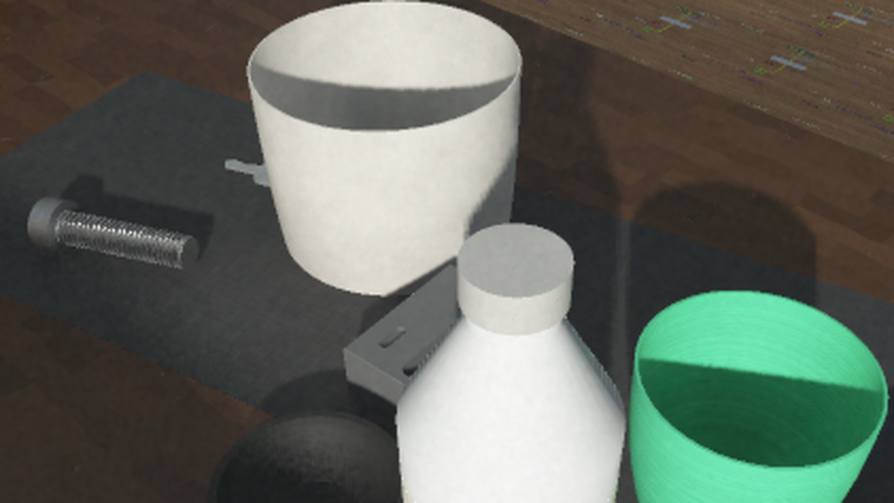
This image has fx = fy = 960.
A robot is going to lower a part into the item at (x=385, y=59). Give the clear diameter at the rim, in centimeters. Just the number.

14

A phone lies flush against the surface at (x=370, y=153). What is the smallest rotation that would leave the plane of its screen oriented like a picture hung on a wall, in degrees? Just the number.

0

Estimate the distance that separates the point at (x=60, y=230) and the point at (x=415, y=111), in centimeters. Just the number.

22

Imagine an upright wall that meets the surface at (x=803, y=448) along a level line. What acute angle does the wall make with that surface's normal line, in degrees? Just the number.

78

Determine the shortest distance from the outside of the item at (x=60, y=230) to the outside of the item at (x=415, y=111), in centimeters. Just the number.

5

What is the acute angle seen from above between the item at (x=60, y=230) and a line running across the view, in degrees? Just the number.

19

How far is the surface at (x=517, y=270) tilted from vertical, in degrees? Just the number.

90

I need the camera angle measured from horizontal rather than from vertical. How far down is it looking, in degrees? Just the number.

39

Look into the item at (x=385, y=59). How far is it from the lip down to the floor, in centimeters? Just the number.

10

